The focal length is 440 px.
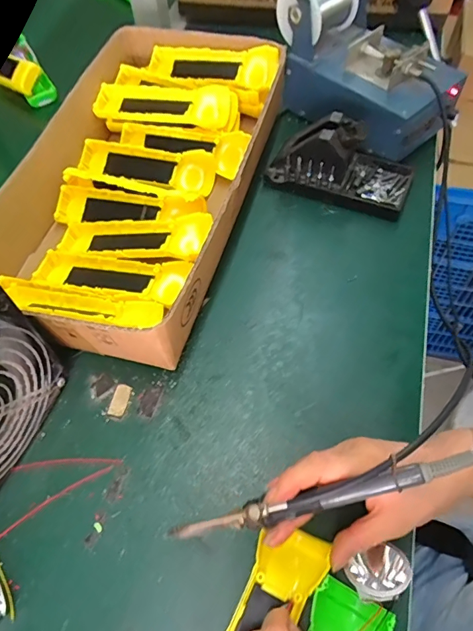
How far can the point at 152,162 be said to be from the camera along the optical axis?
21.04 inches

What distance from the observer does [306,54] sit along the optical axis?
54.0 cm

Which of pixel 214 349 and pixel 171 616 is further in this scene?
pixel 214 349

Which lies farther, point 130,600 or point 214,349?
point 214,349

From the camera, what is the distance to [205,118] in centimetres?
53.6

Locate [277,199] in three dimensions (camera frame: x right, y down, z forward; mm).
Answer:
(47, -133, 522)

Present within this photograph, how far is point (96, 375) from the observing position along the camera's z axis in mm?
407

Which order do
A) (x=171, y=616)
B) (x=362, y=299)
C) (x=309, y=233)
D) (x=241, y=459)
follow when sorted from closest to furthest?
(x=171, y=616), (x=241, y=459), (x=362, y=299), (x=309, y=233)

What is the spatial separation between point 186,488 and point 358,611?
0.503 ft

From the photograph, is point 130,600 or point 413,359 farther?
point 413,359

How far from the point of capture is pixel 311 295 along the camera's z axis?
17.59 inches

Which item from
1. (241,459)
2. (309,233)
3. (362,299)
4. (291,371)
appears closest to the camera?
(241,459)

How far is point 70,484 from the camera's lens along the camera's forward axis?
1.152 ft

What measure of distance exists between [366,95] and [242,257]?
0.758 feet

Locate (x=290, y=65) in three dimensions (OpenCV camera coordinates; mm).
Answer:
(66, -306, 566)

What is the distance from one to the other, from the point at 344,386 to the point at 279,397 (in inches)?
2.38

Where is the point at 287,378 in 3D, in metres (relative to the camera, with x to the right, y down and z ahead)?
(0.047, 0.058, 0.399)

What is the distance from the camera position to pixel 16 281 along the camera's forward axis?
17.21 inches

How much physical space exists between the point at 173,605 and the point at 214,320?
9.63 inches

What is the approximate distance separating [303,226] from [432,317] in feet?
2.323

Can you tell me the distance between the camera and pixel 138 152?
53.1 centimetres

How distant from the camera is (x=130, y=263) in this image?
17.29 inches

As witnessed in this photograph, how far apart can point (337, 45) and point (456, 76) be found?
0.473 ft
